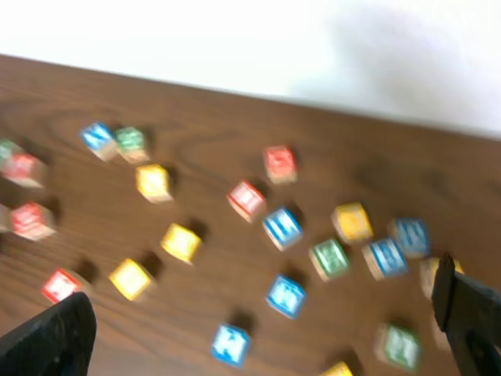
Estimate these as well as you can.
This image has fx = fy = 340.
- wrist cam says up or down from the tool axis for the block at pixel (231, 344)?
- Down
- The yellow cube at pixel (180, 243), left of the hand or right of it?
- Left
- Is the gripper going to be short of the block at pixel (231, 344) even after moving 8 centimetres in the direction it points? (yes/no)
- Yes
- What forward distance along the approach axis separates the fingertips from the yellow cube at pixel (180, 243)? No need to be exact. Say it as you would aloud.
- Twenty-four centimetres
